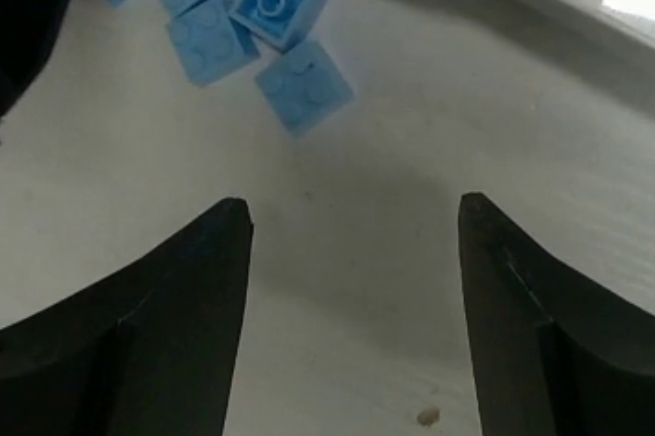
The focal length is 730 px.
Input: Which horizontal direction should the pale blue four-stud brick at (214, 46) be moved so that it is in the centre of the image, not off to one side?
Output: right
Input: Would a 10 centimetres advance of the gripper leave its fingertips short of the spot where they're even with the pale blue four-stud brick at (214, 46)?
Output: no
